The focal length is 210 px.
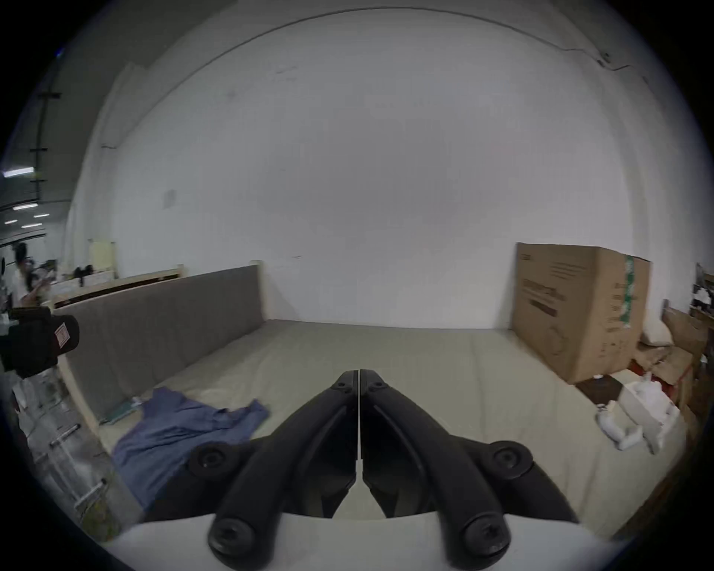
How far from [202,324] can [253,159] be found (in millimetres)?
1039

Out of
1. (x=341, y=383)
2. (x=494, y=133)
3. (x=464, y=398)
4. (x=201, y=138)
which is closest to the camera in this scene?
(x=341, y=383)

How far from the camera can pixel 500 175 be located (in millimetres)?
878

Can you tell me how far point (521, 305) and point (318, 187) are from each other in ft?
4.154

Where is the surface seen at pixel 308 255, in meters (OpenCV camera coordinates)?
(-0.270, -0.171, 1.158)

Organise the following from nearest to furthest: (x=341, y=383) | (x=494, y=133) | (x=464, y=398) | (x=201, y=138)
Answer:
(x=341, y=383) → (x=464, y=398) → (x=494, y=133) → (x=201, y=138)

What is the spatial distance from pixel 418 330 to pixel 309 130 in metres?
1.301

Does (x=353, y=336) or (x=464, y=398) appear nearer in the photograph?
(x=464, y=398)

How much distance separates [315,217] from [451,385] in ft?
3.340

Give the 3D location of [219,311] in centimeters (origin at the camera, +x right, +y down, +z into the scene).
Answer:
(-64.7, 12.0, 85.7)

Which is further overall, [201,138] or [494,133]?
[201,138]

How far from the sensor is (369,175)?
3.342 ft

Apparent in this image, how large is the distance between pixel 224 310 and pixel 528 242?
5.406ft

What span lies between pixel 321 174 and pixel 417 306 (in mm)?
893

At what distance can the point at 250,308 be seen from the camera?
1092 millimetres

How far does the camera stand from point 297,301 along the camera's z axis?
48.15 inches

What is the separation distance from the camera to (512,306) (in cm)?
99.3

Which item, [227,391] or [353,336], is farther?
[353,336]

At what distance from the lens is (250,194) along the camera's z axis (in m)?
1.146

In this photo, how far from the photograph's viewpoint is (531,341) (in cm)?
75.8

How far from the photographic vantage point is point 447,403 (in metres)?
0.511

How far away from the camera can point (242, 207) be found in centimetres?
117.1

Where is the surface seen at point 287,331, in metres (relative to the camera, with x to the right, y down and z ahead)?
(-0.374, 0.242, 1.079)
